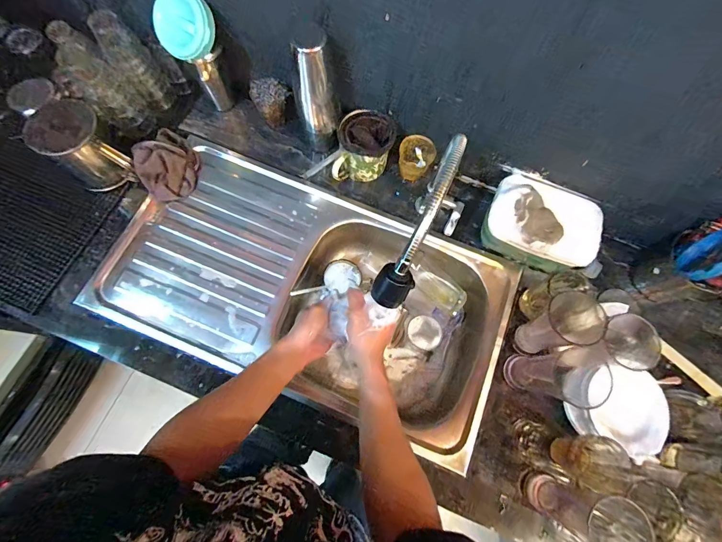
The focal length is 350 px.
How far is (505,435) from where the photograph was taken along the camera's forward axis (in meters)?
0.61

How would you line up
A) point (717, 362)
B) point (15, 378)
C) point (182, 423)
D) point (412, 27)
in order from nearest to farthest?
point (182, 423) → point (412, 27) → point (717, 362) → point (15, 378)

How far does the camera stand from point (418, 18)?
0.59 m

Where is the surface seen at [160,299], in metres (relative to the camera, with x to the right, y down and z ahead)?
(-0.368, 0.052, 0.638)

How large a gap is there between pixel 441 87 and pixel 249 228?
0.48m

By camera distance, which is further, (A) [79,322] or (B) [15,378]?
(B) [15,378]

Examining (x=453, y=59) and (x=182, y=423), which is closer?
(x=182, y=423)

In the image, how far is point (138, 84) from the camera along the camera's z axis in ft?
2.15

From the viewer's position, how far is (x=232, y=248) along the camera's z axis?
72.2 cm

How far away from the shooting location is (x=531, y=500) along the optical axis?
0.57 m

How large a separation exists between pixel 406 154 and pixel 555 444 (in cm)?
59.9

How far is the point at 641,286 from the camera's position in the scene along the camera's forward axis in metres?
0.71

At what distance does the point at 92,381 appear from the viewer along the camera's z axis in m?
1.30

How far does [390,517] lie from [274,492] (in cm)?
14.1

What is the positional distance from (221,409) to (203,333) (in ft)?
0.73

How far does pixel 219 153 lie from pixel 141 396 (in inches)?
44.38

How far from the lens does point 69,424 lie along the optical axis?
1.25 metres

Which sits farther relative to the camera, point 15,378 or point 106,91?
point 15,378

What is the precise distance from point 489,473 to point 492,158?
1.869 ft

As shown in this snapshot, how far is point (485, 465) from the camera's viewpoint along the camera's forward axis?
0.59 m

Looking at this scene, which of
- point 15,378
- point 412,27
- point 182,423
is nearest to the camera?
point 182,423

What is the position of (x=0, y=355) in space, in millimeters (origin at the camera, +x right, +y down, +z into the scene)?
(-1096, 257, 1057)

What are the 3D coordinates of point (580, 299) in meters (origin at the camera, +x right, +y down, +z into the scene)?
(0.366, 0.048, 0.580)
